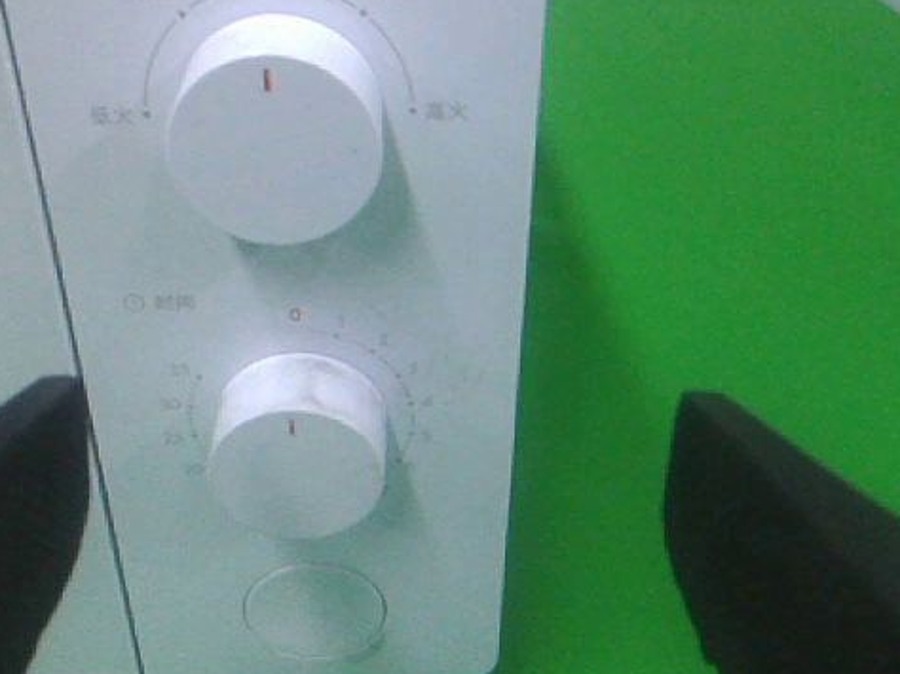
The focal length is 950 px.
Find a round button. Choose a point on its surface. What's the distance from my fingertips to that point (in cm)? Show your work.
Where the fingertips would meet: at (389, 449), depth ≈ 12.0 cm
Round button: at (314, 610), depth ≈ 23.8 cm
Forward = object depth - fingertip depth = 23.8 - 12.0 = 11.8 cm
Right of the fingertips ≈ -1.8 cm
Down from the fingertips ≈ 7.0 cm
Total distance = √(forward² + right² + down²) = √(11.8² + (-1.8)² + 7.0²) = 13.8 cm
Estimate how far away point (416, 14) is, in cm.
16.3
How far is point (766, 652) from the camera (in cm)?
9.7
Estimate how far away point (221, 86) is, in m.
0.153
